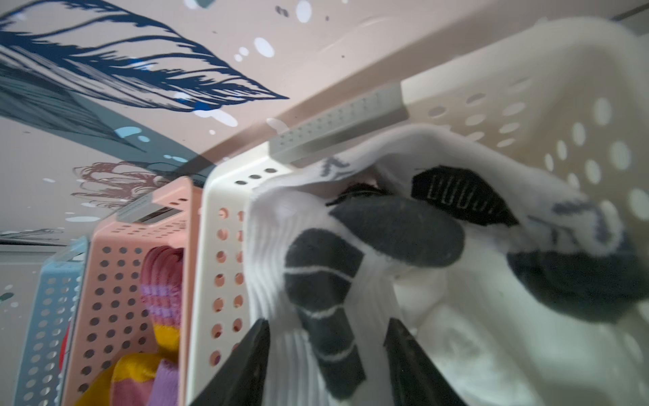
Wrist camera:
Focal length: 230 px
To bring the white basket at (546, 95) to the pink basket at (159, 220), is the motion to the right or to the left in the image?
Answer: left
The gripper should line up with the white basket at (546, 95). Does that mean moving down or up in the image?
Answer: up
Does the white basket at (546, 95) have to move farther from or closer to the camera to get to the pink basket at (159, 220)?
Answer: farther
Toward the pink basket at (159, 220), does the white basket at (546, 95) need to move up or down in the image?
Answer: down
